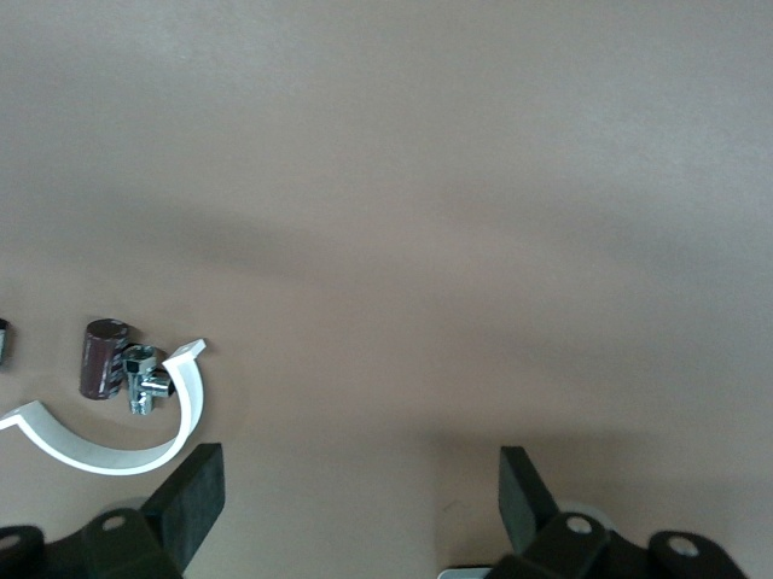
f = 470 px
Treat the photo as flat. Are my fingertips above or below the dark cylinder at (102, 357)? The fingertips appear below the dark cylinder at (102, 357) in the photo.
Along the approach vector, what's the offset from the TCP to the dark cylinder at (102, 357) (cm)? Approximately 19.8 cm.
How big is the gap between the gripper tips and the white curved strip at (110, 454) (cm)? That's about 36.2 cm.
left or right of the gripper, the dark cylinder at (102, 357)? Going by the photo, left.
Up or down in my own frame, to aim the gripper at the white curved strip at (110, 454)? Move down.
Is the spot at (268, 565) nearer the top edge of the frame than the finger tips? No.
